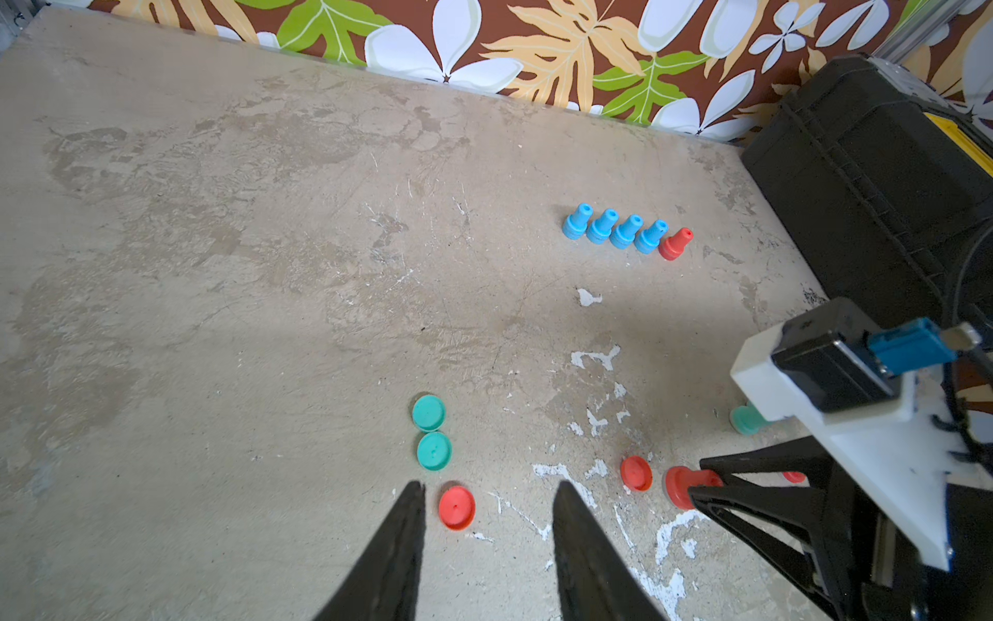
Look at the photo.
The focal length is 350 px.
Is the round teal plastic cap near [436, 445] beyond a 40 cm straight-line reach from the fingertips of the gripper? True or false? False.
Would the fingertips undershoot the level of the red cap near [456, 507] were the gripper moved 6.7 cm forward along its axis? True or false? True.
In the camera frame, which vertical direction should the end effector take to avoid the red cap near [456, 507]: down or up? Up.
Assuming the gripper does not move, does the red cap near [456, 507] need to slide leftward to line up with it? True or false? False.
